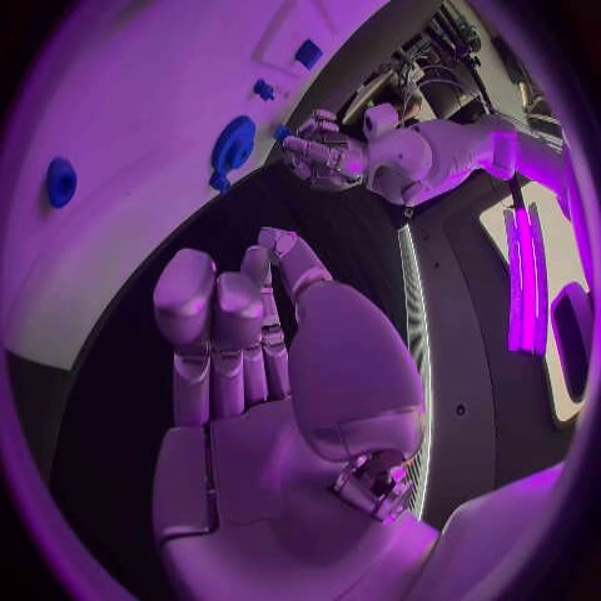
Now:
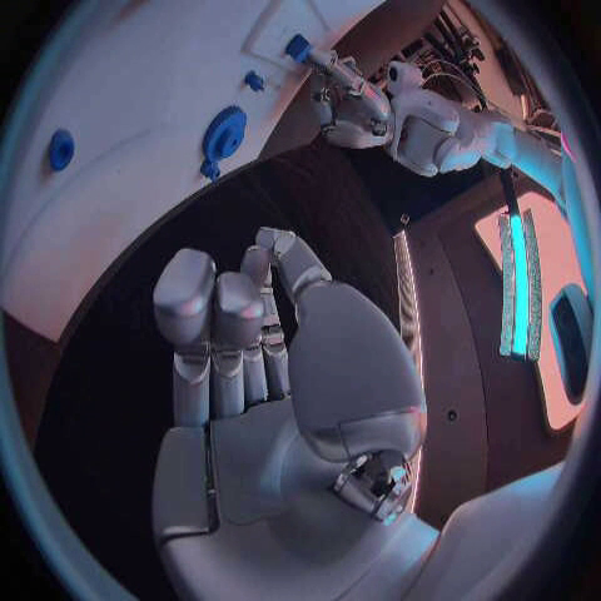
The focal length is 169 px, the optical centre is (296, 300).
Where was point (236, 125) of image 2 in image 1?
[245, 136]
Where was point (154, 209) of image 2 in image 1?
[164, 227]
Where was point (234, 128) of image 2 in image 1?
[244, 139]
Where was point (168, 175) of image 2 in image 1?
[178, 192]
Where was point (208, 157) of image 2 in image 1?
[217, 169]
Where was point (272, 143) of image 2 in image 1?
[278, 148]
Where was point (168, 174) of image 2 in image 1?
[178, 191]
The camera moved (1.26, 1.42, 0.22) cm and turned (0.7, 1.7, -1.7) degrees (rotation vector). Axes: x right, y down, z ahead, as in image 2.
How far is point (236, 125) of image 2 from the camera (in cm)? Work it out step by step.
In image 1: (245, 136)
Lens distortion: too large to triangulate
Depth by eye ≈ 14.0 cm
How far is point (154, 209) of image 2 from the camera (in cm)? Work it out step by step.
In image 1: (164, 227)
Lens distortion: too large to triangulate
Depth by eye ≈ 13.6 cm
